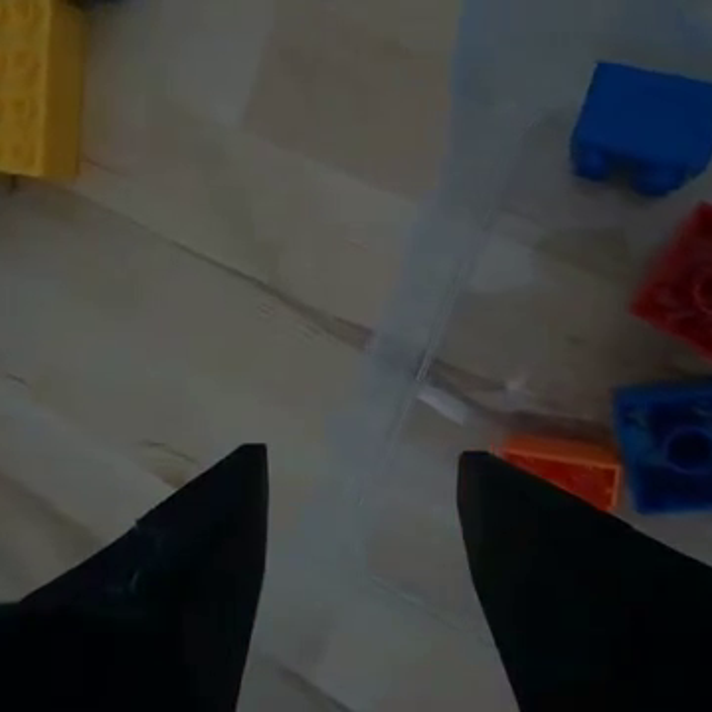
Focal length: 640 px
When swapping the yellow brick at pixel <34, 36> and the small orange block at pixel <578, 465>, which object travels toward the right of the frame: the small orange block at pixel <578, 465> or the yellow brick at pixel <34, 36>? The yellow brick.
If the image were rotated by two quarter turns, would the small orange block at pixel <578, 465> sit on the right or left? Left.
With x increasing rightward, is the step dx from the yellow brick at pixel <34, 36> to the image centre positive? Yes.
